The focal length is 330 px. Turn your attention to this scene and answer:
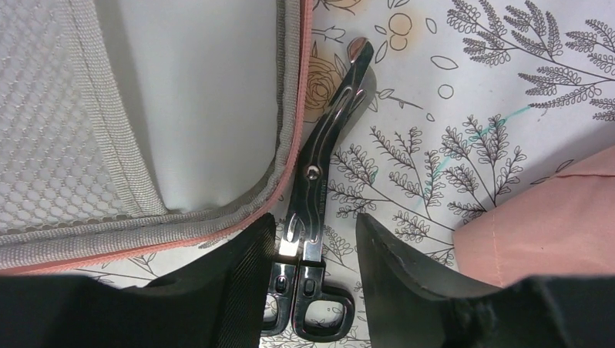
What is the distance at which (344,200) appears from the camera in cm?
14.9

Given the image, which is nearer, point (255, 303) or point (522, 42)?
point (255, 303)

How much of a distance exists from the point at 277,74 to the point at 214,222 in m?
0.061

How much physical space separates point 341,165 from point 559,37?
0.324 ft

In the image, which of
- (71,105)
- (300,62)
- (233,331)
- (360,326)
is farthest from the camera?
(360,326)

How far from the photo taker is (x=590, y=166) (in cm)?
12.7

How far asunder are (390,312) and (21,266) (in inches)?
4.61

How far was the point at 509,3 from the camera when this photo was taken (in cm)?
12.3

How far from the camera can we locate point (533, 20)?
0.125 metres

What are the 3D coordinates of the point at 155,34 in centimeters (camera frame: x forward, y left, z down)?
(10.4, 4.7, -4.3)

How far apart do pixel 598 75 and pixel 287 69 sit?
12.5cm

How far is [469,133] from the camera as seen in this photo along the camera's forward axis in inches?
5.47

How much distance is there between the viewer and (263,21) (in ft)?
0.376

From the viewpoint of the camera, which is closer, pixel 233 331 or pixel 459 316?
pixel 459 316

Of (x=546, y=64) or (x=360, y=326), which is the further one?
(x=360, y=326)

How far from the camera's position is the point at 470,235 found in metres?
0.147

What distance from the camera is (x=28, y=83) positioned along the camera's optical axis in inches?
3.80

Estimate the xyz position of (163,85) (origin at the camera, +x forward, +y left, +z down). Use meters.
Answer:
(0.108, 0.046, -0.029)

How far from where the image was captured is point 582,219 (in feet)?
0.419

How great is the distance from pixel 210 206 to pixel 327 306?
82 mm

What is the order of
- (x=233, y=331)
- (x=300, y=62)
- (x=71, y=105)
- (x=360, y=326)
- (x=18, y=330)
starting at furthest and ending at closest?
(x=360, y=326) > (x=300, y=62) > (x=71, y=105) > (x=233, y=331) > (x=18, y=330)

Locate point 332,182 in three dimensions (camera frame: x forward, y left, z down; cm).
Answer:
(14.7, -1.1, 0.4)

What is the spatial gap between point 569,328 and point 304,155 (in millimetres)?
115
